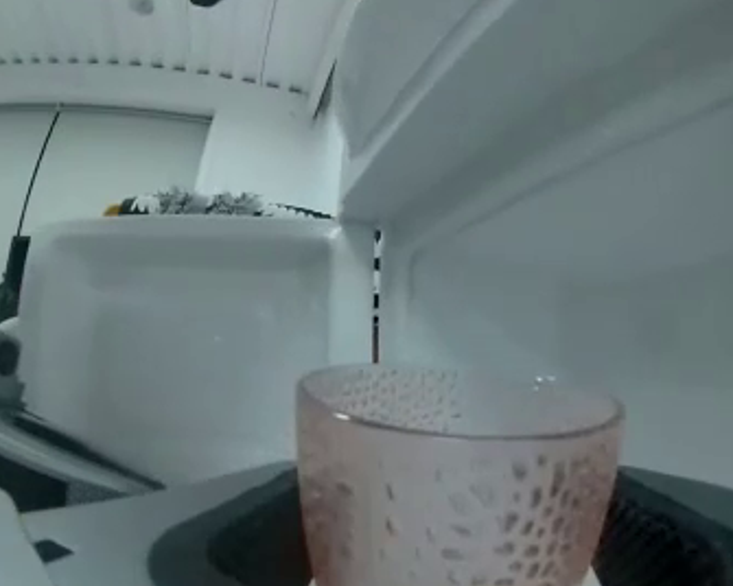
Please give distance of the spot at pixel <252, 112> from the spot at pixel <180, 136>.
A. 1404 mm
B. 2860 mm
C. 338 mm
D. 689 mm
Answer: D
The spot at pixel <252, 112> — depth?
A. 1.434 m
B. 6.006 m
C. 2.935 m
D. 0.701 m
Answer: C
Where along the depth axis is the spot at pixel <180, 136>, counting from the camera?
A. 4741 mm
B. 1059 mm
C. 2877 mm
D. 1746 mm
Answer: C
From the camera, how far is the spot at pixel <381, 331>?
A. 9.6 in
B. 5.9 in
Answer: A
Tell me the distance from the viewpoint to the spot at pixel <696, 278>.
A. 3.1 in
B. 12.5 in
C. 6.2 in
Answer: C
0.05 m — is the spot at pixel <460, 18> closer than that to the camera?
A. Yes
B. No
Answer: B
